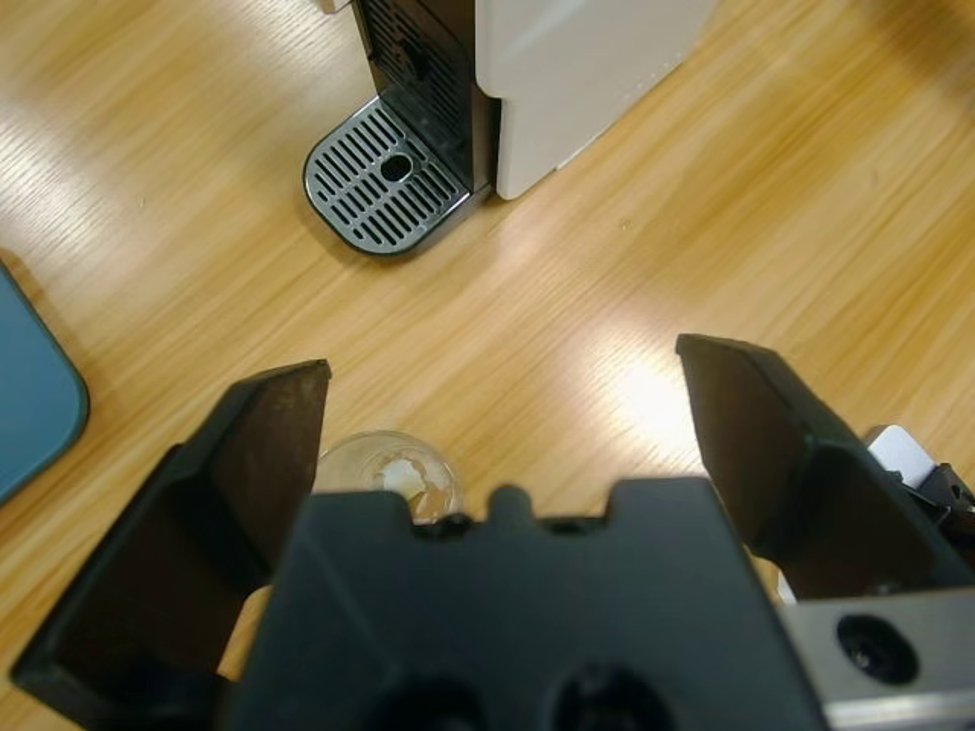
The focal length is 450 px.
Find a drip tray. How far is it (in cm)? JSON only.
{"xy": [377, 183], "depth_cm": 26.8}
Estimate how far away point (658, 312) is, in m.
0.294
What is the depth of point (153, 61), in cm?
29.1
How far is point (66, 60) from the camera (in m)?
0.287
